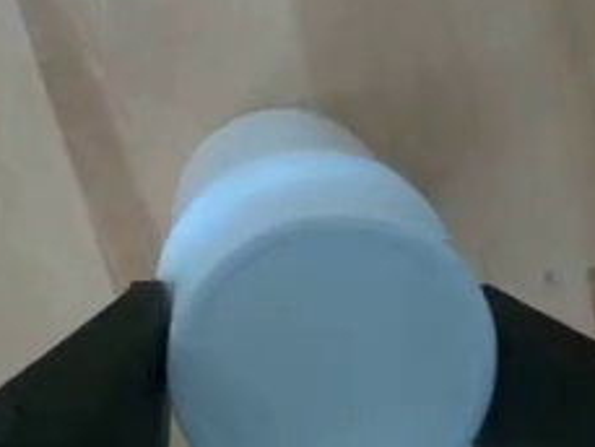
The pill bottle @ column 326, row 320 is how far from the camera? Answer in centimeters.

8.9 centimeters

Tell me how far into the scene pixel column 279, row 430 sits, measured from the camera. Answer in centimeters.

9.1 centimeters

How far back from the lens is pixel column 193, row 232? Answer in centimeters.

10.3 centimeters

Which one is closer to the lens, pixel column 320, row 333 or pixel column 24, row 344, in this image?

Pixel column 320, row 333

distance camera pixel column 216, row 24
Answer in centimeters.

14.8 centimeters

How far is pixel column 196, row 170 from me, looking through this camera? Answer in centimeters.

14.0 centimeters

